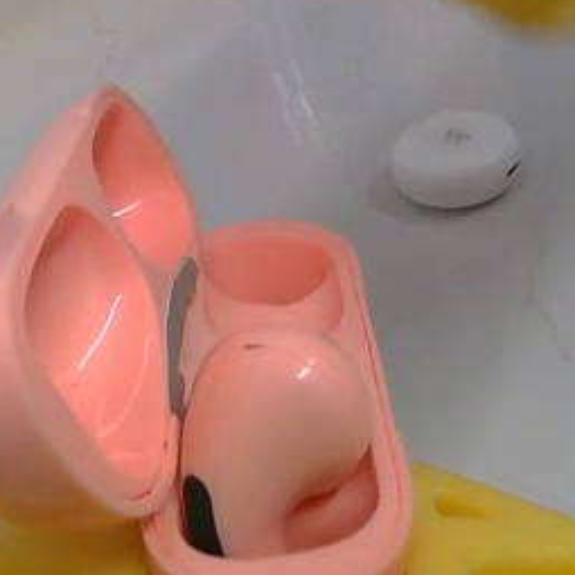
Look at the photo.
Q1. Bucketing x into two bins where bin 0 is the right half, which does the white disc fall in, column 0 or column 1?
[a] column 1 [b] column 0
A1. [b] column 0

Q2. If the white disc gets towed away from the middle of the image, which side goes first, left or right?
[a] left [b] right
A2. [b] right

